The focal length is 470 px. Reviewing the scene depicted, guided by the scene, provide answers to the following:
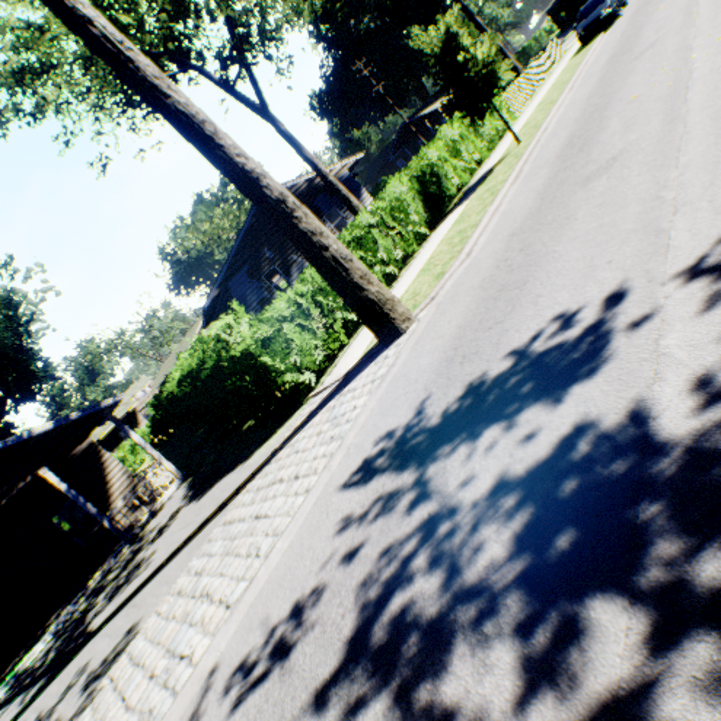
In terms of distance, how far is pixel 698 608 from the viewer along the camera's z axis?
90.4 inches

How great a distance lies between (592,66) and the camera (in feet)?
60.8

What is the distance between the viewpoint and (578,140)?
10969 millimetres

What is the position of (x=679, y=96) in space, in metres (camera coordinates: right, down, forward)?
(5.32, -4.42, 8.05)

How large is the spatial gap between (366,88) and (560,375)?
73482mm

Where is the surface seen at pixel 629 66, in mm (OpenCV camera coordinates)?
(7319, -8037, 13014)

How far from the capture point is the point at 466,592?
3.36 meters

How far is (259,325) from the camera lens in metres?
11.8

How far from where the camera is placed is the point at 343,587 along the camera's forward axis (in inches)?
176

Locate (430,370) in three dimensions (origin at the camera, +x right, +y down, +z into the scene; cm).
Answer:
(102, 15, 695)

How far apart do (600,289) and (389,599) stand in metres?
3.82

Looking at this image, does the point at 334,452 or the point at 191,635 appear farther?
the point at 334,452

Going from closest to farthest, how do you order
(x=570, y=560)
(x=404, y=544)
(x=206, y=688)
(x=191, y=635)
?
(x=570, y=560), (x=404, y=544), (x=206, y=688), (x=191, y=635)

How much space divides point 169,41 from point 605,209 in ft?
81.0

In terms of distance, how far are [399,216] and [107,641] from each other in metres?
14.0

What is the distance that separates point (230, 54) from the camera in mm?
19540

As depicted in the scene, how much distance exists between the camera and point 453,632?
318 centimetres

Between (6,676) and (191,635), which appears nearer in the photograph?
(191,635)

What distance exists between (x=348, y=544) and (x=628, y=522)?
2.88m

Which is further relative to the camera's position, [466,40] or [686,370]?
[466,40]

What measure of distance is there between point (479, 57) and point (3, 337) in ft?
78.0

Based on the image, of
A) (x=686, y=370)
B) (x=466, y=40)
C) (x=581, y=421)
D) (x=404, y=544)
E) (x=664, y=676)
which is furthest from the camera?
(x=466, y=40)

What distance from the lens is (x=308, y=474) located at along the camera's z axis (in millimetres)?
7422
